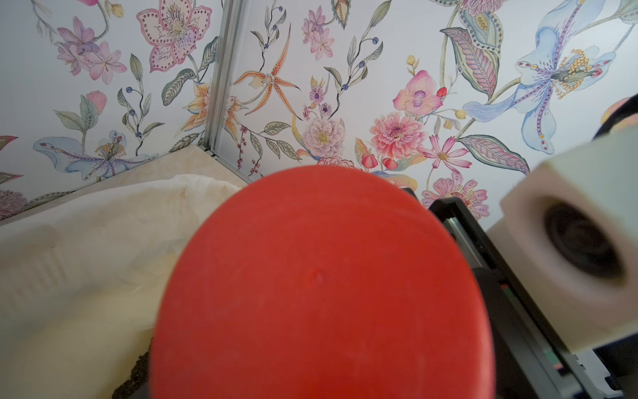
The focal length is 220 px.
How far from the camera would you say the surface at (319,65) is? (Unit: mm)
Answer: It's roughly 534 mm from the lens.
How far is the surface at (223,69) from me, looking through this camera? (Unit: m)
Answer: 0.606 m.
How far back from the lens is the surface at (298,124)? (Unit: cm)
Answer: Close to 62.2 cm.
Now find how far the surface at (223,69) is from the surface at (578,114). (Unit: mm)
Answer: Best guess: 776 mm.
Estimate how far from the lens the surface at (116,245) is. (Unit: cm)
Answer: Its depth is about 20.0 cm.
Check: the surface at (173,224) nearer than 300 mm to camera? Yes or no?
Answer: Yes.
